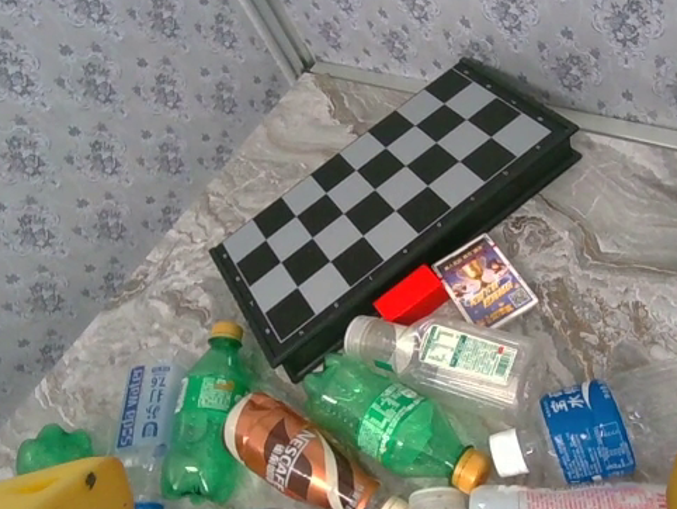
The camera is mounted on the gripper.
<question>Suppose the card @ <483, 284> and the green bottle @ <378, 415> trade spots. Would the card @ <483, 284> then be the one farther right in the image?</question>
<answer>No</answer>
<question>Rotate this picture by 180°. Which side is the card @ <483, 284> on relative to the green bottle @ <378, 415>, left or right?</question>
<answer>Left</answer>
